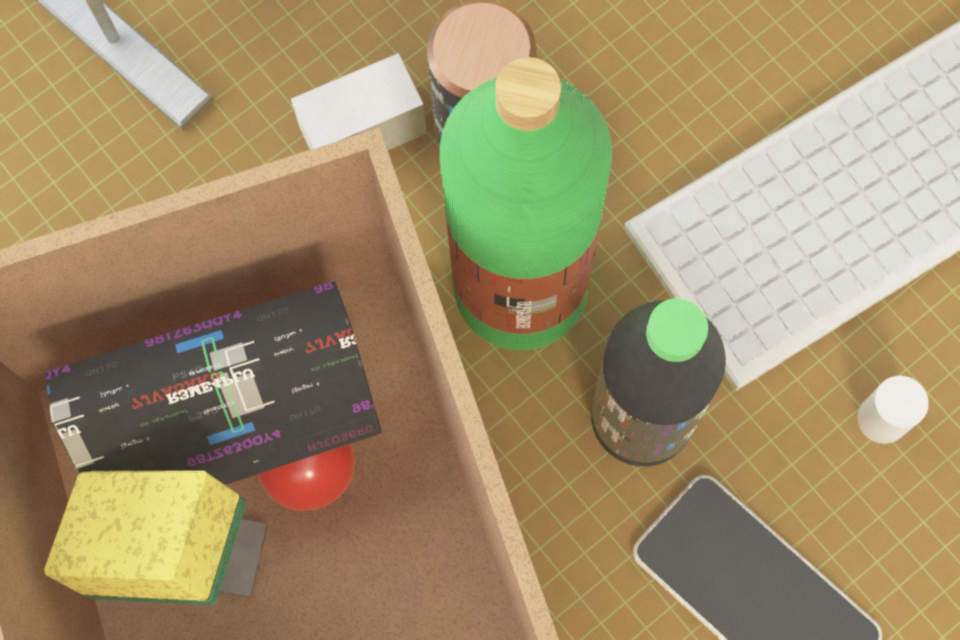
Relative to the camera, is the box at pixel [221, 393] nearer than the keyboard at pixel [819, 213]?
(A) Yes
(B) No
A
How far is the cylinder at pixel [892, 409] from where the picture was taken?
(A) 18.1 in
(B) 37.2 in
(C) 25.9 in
B
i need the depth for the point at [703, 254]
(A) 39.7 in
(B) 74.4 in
A
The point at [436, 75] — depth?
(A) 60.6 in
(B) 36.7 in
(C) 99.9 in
B
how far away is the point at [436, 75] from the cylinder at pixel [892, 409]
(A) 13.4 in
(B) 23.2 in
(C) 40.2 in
A
